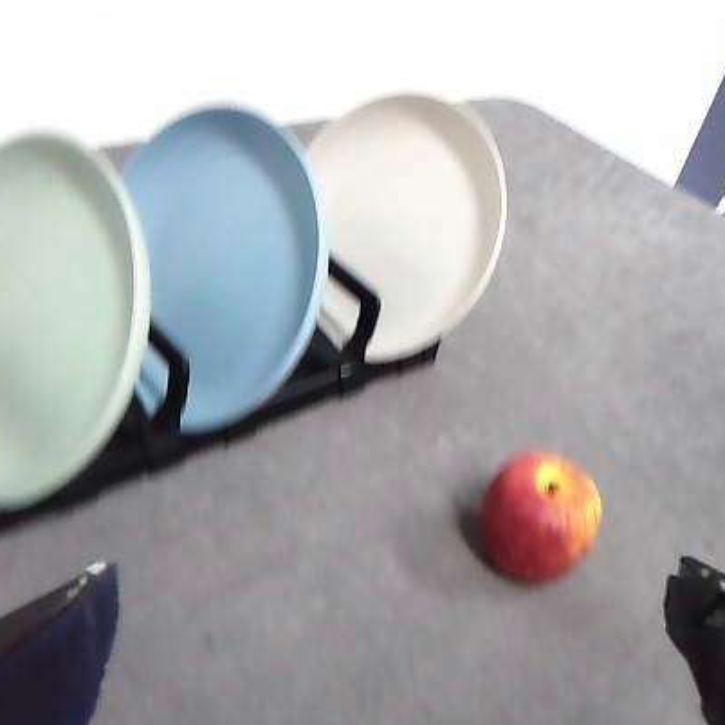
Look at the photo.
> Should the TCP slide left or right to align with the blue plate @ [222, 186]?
It's left for the blue plate @ [222, 186].
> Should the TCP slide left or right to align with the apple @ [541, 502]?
It's right for the apple @ [541, 502].
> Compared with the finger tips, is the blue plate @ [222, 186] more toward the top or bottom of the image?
The blue plate @ [222, 186] is closer to the top edge than the finger tips.
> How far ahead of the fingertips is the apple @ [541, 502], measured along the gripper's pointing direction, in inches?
Around 12.6 in forward.
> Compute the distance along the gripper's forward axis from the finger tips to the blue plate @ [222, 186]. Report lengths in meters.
About 0.429 m.
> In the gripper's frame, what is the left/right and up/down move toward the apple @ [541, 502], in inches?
Move the gripper 3.3 in right and 5.5 in down.
